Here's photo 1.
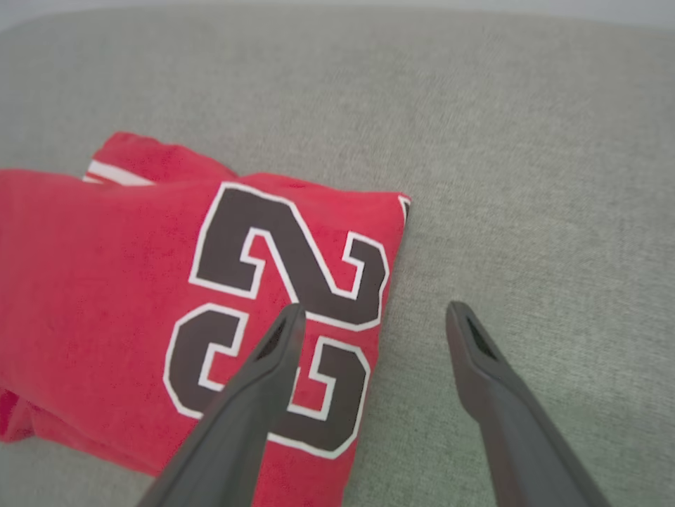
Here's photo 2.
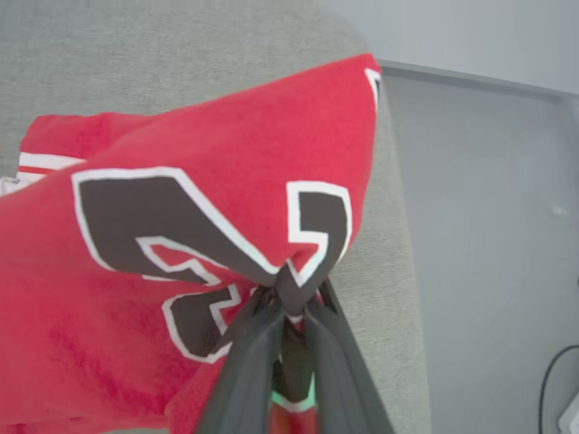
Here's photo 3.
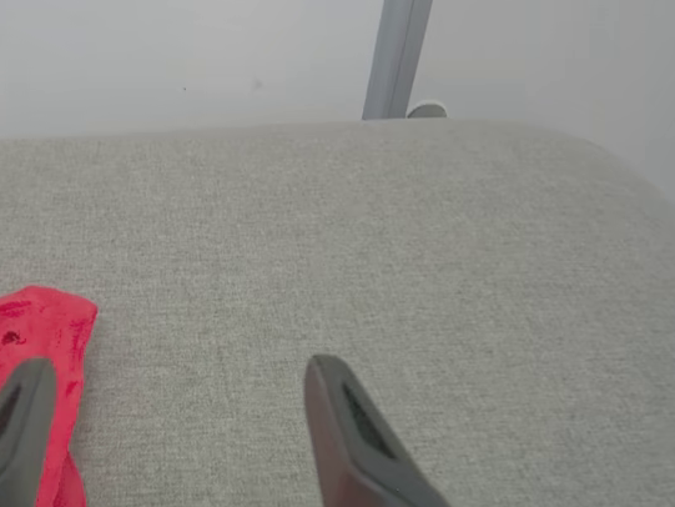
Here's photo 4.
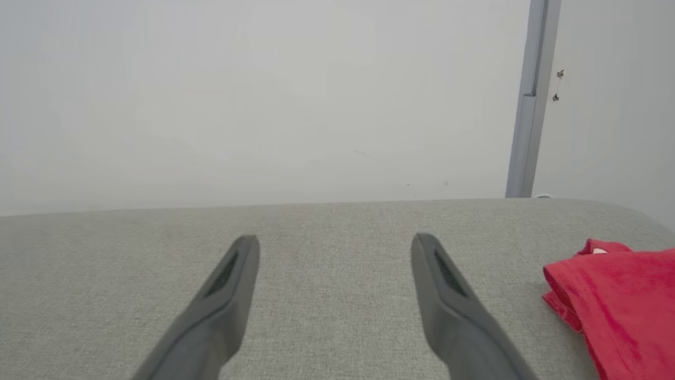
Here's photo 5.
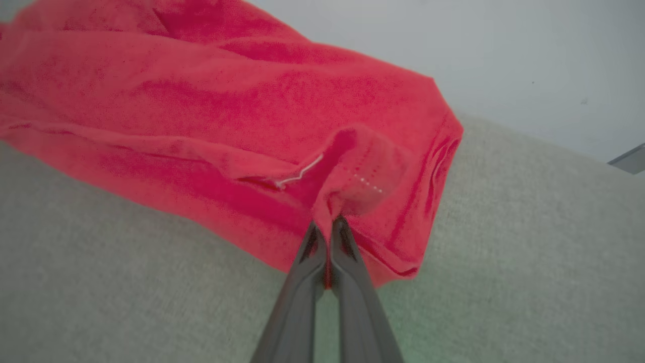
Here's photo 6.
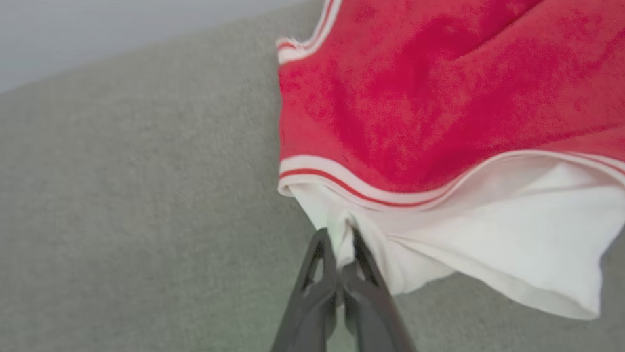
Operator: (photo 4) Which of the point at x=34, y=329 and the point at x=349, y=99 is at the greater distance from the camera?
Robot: point at x=349, y=99
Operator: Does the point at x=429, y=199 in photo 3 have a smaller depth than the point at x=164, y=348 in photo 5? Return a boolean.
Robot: false
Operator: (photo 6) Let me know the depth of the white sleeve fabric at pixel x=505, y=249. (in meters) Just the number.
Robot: 0.137
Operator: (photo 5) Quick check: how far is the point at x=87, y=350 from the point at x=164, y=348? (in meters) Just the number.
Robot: 0.042
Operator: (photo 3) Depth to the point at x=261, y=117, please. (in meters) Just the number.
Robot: 0.596
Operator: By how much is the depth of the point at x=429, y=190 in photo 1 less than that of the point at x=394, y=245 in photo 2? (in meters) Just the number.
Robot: 0.068
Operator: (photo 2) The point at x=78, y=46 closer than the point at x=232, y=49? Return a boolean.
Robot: true
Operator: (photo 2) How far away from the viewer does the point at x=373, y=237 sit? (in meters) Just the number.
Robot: 0.257
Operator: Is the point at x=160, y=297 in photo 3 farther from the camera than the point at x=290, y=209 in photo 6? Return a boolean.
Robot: true
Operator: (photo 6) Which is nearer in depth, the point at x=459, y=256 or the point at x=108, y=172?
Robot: point at x=459, y=256
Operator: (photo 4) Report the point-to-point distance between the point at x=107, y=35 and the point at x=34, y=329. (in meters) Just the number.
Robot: 0.463
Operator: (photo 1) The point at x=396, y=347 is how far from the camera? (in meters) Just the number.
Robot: 0.163
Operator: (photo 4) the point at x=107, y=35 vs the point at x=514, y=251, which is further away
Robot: point at x=107, y=35
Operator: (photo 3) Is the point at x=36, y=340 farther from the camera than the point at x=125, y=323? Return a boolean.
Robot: false
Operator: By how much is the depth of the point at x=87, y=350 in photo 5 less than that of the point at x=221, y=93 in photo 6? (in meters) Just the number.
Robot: 0.107
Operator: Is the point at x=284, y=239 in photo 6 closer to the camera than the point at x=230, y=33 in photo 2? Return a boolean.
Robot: true
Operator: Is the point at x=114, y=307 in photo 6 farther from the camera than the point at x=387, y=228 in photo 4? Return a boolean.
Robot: false
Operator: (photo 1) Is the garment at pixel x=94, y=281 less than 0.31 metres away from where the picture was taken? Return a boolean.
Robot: true
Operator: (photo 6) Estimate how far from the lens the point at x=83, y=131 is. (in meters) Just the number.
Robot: 0.248
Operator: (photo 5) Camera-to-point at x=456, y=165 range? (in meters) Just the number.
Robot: 0.194
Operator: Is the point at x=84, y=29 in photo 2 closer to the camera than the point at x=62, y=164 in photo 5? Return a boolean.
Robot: false
